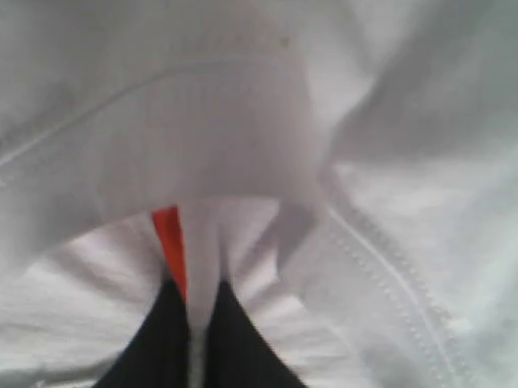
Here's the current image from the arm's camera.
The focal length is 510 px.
Aligning with the white cloth at pixel column 65, row 94. Lateral correction? Vertical correction (meters)? Return JSON. Count right and down as positive. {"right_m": -0.026, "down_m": -0.054}
